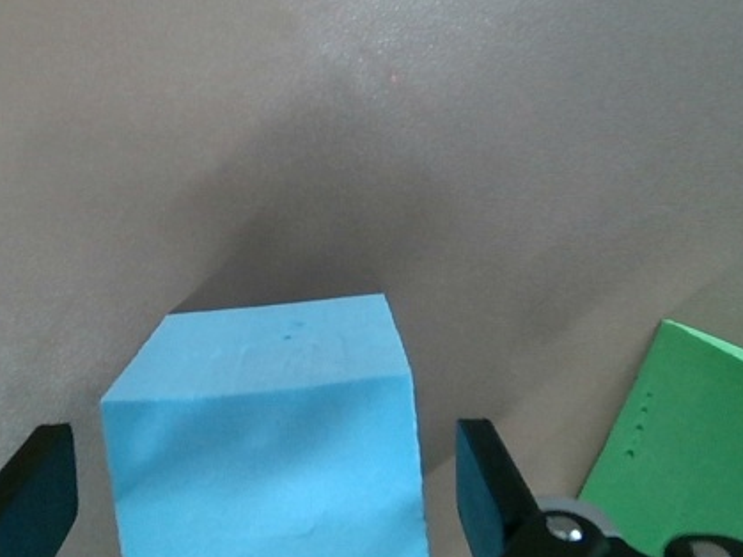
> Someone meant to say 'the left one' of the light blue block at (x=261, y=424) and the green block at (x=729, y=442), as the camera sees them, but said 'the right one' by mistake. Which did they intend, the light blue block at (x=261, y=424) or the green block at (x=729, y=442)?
the light blue block
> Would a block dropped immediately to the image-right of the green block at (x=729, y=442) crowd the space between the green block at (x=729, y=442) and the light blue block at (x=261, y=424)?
no
